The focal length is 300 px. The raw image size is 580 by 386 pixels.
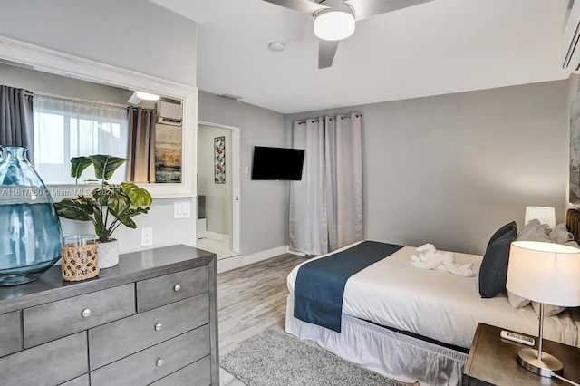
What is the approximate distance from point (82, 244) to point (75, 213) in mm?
166

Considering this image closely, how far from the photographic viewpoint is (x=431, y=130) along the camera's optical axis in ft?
13.4

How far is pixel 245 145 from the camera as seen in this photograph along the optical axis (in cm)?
474

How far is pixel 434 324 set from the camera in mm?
1938

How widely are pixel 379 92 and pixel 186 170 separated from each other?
2976mm

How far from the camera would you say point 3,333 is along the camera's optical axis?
3.49 ft

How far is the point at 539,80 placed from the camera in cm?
336

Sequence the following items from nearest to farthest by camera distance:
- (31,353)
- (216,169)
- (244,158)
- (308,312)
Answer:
(31,353), (308,312), (244,158), (216,169)

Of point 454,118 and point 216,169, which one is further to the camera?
point 216,169

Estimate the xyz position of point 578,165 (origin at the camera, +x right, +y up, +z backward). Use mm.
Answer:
(2154, 206, -2205)

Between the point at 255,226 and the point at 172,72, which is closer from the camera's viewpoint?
the point at 172,72

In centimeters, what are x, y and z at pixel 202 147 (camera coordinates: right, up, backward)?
(-174, 91, -589)

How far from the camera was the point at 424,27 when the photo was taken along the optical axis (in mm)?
2229

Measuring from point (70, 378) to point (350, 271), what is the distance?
1.94 meters

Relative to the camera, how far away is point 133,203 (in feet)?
5.00

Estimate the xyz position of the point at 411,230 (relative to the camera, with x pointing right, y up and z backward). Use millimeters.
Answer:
(1761, -543, -4270)

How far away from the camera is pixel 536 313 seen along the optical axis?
175 centimetres

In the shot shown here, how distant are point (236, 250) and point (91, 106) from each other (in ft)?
11.1

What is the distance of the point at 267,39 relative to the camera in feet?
7.93

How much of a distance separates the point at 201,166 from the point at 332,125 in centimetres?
277

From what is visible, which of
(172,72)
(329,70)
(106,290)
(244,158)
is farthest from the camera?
(244,158)

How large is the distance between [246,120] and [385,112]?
216cm
